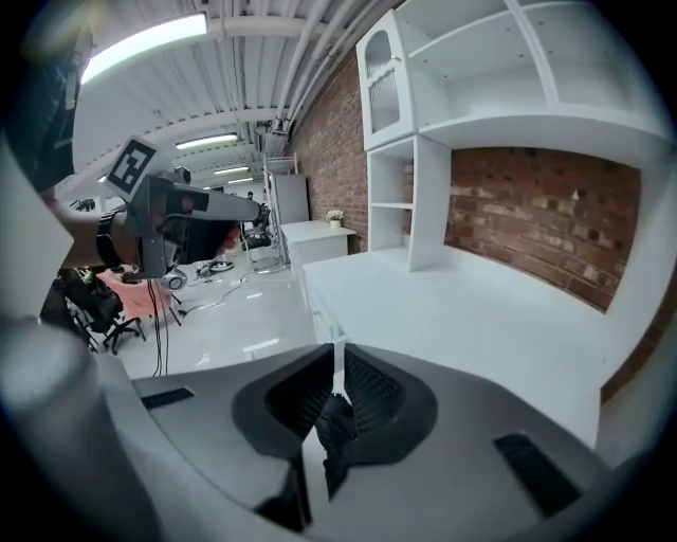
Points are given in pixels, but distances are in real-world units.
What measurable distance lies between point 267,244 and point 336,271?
225.6cm

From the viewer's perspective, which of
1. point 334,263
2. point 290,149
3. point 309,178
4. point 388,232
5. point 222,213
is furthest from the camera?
point 290,149

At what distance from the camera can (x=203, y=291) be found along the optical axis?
1916 millimetres

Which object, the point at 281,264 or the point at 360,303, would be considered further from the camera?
the point at 281,264

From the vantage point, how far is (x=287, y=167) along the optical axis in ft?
10.010

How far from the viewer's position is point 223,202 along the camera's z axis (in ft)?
0.444

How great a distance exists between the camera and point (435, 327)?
31.8cm

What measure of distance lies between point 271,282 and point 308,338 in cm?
121.3

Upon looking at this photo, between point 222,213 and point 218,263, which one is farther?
point 218,263

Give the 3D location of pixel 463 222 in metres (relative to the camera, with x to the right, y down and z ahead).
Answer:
(0.570, -0.188, 0.588)

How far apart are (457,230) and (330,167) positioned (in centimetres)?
153.7

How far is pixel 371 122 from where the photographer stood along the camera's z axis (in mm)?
538

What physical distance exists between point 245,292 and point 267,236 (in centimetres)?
105.7

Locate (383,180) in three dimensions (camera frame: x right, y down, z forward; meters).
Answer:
(0.226, -0.407, 0.698)

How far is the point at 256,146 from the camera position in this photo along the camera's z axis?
3208mm

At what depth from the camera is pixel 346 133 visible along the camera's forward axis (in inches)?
47.75

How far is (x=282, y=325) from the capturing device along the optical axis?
140.0 cm
